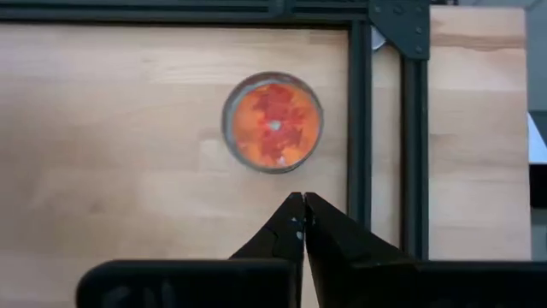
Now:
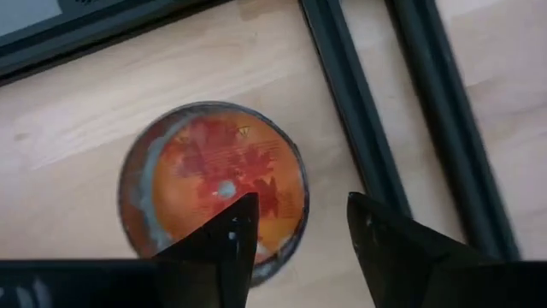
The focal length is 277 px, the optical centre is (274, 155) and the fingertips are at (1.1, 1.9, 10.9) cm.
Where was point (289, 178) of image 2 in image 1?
[310, 131]
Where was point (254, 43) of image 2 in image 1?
[310, 59]
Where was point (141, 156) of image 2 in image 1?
[238, 90]
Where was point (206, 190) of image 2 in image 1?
[263, 121]
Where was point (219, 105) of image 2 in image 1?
[293, 79]
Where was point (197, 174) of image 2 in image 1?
[262, 111]
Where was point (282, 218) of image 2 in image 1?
[299, 150]
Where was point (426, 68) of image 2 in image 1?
[408, 111]
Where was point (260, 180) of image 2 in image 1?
[295, 126]
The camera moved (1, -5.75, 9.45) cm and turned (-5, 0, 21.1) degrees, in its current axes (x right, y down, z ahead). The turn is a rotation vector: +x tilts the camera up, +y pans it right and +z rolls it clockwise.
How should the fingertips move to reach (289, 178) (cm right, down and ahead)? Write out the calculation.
In image 1: (310, 131)
Lens distortion: small
Corrected for the turn = (310, 131) rotated by (5, 0, -21.1) degrees = (295, 95)
Parallax in y = 95 - 178 = -83 px
Pixels from centre = 95 - 155 = -60 px
Depth = (focal length · move down - pixels from centre · move ahead) / parallax = (277 · (-5.75) - (-60) · 9.45) / (-83) = (-1592.75 - (-567)) / (-83) = -1025.75 / (-83) = 12.4 cm
Right of the camera = (x - centre x) · depth / focal length = (289 - 274) · 12.4 / 277 = 0.7 cm
Down from the camera = (y - centre y) · depth / focal length = (178 - 155) · 12.4 / 277 = 1.0 cm
From the fingertips = (right, down, depth) - fingertips = (0.7, 1.0, 12.4) - (1.1, 1.9, 10.9) = (-0.4, -0.9, 1.5) cm
Is that point where the fingertips would close? no
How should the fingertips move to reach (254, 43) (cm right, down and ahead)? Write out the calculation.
In image 1: (310, 59)
Lens distortion: small
Corrected for the turn = (310, 59) rotated by (5, 0, -21.1) degrees = (268, 25)
Parallax in y = 25 - 43 = -18 px
Pixels from centre = 25 - 155 = -130 px
Depth = (focal length · move down - pixels from centre · move ahead) / parallax = (277 · (-5.75) - (-130) · 9.45) / (-18) = (-1592.75 - (-1228.5)) / (-18) = -364.25 / (-18) = 20.2 cm
Right of the camera = (x - centre x) · depth / focal length = (254 - 274) · 20.2 / 277 = -1.5 cm
Down from the camera = (y - centre y) · depth / focal length = (43 - 155) · 20.2 / 277 = -8.2 cm
From the fingertips = (right, down, depth) - fingertips = (-1.5, -8.2, 20.2) - (1.1, 1.9, 10.9) = (-2.6, -10.1, 9.3) cm
Is that point where the fingertips would close? no
